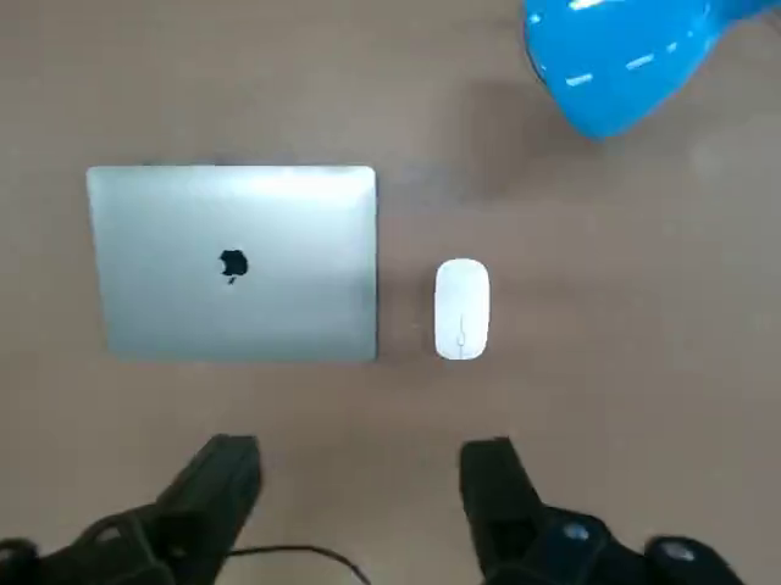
Operator: Teleop here, how wide is the white mouse so I can set the jaws (inches)? Reply in plain English.
Robot: Best guess: 2.3 inches.
Operator: What is the true length of the white mouse, not its size in pixels (inches)? Reply in plain English.
Robot: Around 4.4 inches, longest side.
Operator: What's the minimum gripper opening that fits around the laptop (inches)? Reply in plain English.
Robot: Just about 8.3 inches.
Operator: Measure longest side of the laptop. Measure in inches. Reply in plain English.
Robot: Roughly 12.1 inches.
